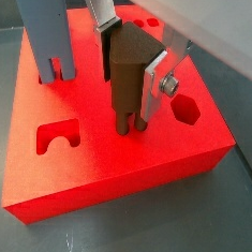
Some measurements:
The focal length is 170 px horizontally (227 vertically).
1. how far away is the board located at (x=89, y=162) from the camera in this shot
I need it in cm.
approx. 15.9 centimeters
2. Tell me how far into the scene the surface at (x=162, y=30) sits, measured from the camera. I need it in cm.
approx. 29.3 centimeters
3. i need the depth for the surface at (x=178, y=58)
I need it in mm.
approx. 102 millimeters
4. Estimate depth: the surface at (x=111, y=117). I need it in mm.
approx. 185 millimeters
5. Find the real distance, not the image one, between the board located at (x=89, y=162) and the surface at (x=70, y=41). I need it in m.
approx. 0.099 meters
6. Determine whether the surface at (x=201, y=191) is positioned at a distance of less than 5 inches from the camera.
no
